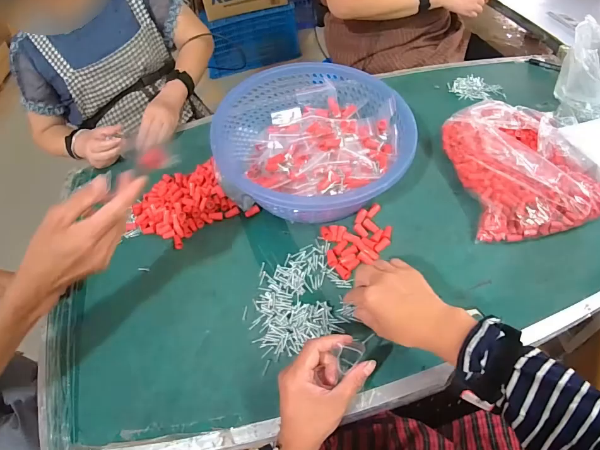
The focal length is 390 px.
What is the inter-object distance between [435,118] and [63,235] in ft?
2.002

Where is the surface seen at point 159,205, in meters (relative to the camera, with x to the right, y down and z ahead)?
(-0.221, -0.032, 0.582)

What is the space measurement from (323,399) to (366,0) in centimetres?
71.4

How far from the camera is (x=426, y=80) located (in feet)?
2.404

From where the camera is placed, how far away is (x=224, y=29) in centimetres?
178.9

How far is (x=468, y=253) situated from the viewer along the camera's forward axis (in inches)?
18.73

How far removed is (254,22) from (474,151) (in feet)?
5.536

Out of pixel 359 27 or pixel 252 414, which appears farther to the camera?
pixel 359 27

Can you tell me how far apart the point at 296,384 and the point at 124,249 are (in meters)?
0.371

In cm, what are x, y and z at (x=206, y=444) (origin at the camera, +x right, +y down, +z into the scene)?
(-11.3, 24.3, 37.9)

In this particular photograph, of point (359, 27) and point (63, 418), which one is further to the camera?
point (359, 27)

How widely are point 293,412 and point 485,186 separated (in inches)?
15.46

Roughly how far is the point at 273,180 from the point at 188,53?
0.451 meters

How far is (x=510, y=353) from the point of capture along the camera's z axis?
0.959ft

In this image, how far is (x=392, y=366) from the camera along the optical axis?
407mm

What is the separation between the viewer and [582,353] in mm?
956

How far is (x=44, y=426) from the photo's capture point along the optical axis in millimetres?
409

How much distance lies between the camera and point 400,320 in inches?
13.95

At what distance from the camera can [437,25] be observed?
83.7 cm

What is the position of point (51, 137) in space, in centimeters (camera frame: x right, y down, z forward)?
(-60.8, -21.4, 78.1)
